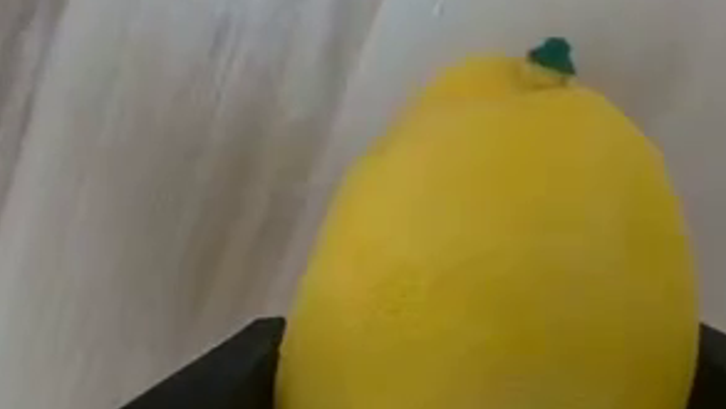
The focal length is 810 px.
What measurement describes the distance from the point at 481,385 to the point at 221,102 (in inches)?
2.54

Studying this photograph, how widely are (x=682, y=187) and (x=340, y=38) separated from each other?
0.056 m

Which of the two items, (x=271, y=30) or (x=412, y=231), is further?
(x=271, y=30)

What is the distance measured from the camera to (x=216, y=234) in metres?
0.128

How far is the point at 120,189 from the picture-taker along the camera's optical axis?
0.419 ft

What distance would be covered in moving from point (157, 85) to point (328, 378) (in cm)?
6.0

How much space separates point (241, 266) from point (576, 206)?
0.209 ft

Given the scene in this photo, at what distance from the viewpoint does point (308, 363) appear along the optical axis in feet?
0.287

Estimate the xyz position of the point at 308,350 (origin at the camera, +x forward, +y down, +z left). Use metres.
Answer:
(0.088, 0.016, 0.006)

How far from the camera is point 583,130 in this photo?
83mm

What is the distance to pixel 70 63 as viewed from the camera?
0.125 metres

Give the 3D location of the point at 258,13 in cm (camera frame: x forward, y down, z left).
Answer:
(12.1, -2.8, 1.5)

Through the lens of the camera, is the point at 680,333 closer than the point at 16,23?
Yes

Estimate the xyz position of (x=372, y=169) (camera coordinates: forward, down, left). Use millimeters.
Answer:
(88, -4, -1)

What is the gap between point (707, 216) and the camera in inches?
4.70

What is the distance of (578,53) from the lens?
0.383ft

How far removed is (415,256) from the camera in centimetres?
8.1

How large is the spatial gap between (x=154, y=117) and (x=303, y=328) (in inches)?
2.04

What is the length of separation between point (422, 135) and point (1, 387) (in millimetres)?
93

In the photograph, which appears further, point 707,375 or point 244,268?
point 244,268

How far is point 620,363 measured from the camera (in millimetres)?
81
